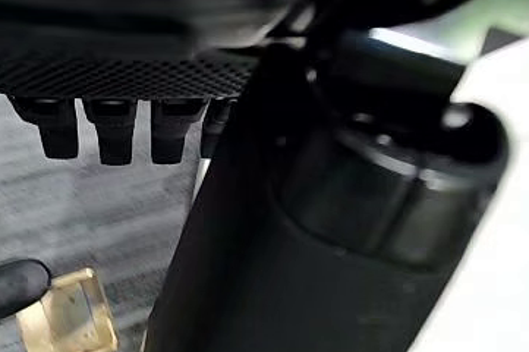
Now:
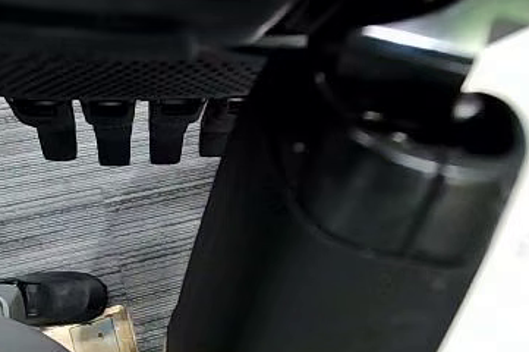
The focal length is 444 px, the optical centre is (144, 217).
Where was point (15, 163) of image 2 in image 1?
out of view
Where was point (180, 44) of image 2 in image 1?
on the gripper
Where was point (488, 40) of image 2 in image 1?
on the gripper
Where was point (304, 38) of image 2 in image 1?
on the gripper
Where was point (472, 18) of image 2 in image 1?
on the gripper
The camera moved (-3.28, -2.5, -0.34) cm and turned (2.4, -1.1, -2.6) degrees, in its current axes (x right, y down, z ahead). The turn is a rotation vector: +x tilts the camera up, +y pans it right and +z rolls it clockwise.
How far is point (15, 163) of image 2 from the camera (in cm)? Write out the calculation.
Same point in image 1: out of view, so can't triangulate
Depth by eye ~ 60.0 cm
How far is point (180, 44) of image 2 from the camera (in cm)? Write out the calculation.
Same point in image 1: it moves with the camera, so can't triangulate
Depth by eye ~ 5.8 cm
